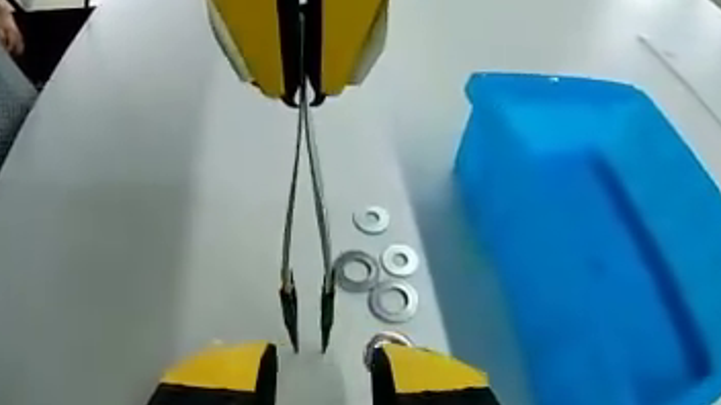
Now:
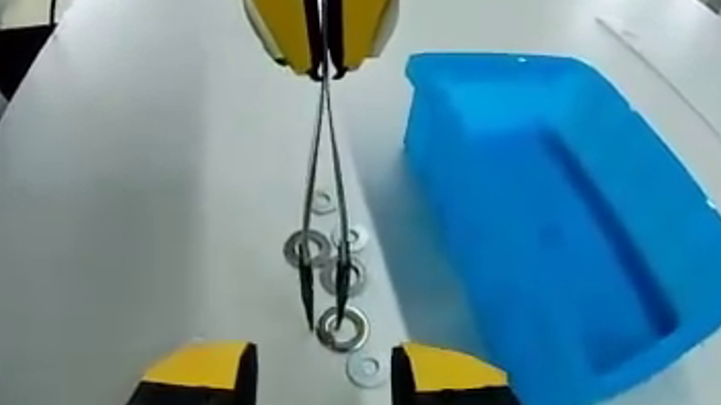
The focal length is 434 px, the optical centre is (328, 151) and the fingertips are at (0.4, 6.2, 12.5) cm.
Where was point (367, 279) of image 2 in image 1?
[416, 306]
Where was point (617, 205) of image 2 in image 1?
[661, 238]
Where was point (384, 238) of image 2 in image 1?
[434, 264]
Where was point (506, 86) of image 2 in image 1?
[563, 110]
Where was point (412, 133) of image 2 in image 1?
[465, 156]
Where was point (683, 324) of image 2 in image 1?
[718, 366]
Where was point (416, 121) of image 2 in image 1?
[470, 143]
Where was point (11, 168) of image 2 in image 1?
[39, 161]
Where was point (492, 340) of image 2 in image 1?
[539, 376]
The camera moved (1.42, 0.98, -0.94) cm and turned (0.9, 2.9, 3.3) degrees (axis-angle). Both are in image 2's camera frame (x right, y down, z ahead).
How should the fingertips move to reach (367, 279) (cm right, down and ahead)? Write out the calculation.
Match in image 1: (416, 306)
Lens distortion: too large to triangulate
Depth ≈ 17.2 cm
Right of the camera = (x − centre x) × depth / focal length = (367 − 328) × 17.2 / 434 = 1.5 cm
Down from the camera = (y − centre y) × depth / focal length = (279 − 151) × 17.2 / 434 = 5.1 cm
Offset = (right, down, depth) − fingertips = (1.5, 5.1, 17.2) − (0.4, 6.2, 12.5) = (1.1, -1.1, 4.7) cm
Is that point where the fingertips would close? no
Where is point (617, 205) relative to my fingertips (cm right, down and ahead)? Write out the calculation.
Match in image 1: (661, 238)
Lens distortion: too large to triangulate
Depth ≈ 19.6 cm
Right of the camera ≈ 15.7 cm
Down from the camera ≈ 2.9 cm
Offset = (right, down, depth) − fingertips = (15.7, 2.9, 19.6) − (0.4, 6.2, 12.5) = (15.3, -3.3, 7.1) cm
Is that point where the fingertips would close? no
